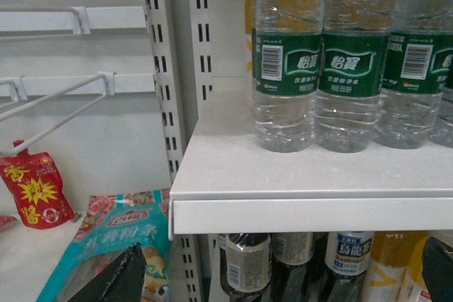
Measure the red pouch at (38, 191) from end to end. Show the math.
Actual size ≈ 15.3 cm
Edge pixels: (19, 153), (55, 226)
Size in pixels = sqrt((55 - 19)^2 + (226 - 153)^2) = 81 px
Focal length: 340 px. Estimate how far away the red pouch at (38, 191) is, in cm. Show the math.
Distance from the camera = focal length * actual size / size in pixels = 340 * 15.3 / 81 = 64.2 cm
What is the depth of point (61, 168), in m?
0.65
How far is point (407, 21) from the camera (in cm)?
31.0
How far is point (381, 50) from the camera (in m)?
0.31
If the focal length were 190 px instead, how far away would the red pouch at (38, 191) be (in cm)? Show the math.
Distance from the camera = focal length * actual size / size in pixels = 190 * 15.3 / 81 = 35.9 cm
